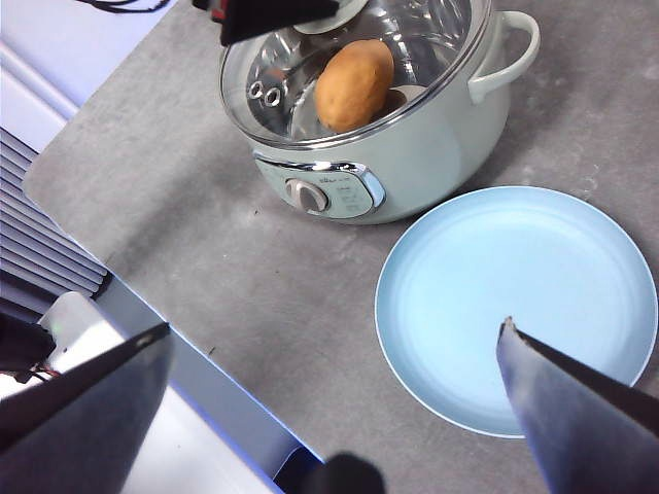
1. How far from the camera would you say the bare blue plate at pixel 517,308 is?
a) 0.678 m
b) 0.366 m
b
2. How far from the camera would you say the point at 305,258 is?
a) 1.011 m
b) 0.472 m
b
3. How far from the camera would you say the potato at pixel 354,83 is?
a) 0.227 m
b) 0.417 m
c) 0.124 m
d) 0.765 m
b
